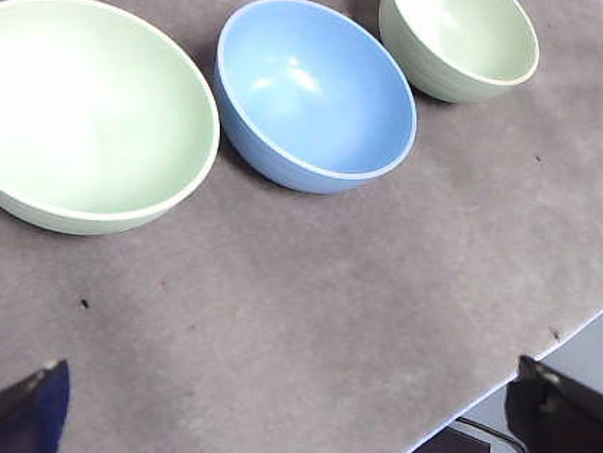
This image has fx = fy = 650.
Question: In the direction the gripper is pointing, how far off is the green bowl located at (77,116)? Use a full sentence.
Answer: The forward distance from the fingertips along the tool axis to the green bowl located at (77,116) is 27.2 cm.

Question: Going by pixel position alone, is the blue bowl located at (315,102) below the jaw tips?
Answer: No.

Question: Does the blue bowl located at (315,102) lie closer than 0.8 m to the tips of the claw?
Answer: Yes.

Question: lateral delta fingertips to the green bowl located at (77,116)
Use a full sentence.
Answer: Relative to the jaws, the side-to-side position of the green bowl located at (77,116) is 12.5 cm left.

